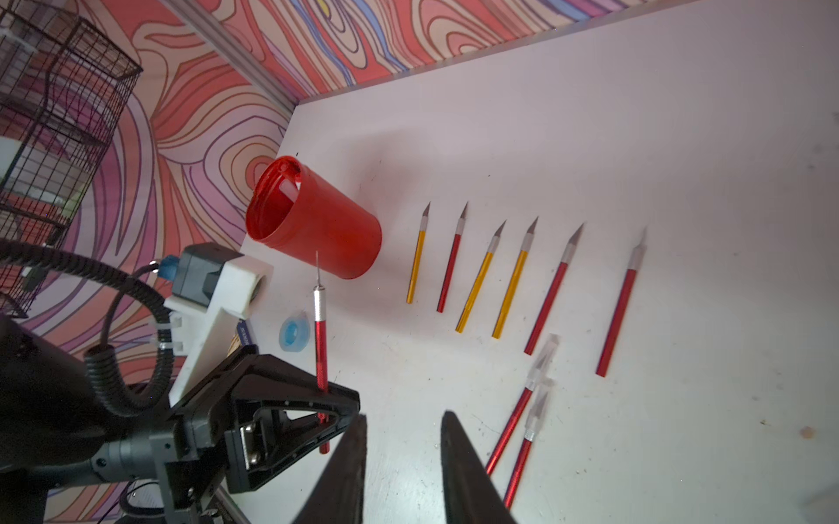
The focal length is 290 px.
Toward the red cup in the image: is the translucent cap at <546, 355> moved up or down? -> up
Taking the red cup as the fixed target, in which direction, right or left, must the translucent cap at <546, 355> travel within the frame? -> left
Does the width of the red cup fall short of 210 millimeters? (yes/no) -> Yes
